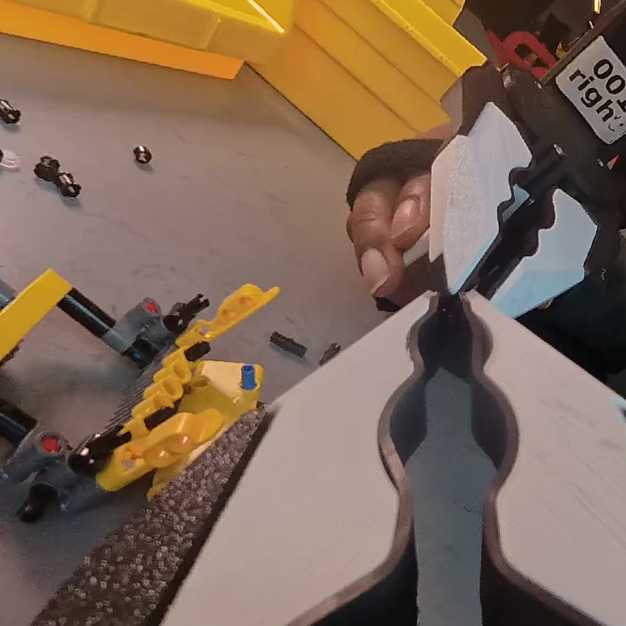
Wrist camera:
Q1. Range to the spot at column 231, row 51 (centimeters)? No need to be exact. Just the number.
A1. 42

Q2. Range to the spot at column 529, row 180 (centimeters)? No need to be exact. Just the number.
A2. 23

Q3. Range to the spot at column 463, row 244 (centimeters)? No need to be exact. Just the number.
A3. 16

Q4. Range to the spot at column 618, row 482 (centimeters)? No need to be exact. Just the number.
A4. 7

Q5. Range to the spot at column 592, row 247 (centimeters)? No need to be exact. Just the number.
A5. 20

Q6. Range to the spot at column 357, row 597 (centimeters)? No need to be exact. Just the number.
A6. 7

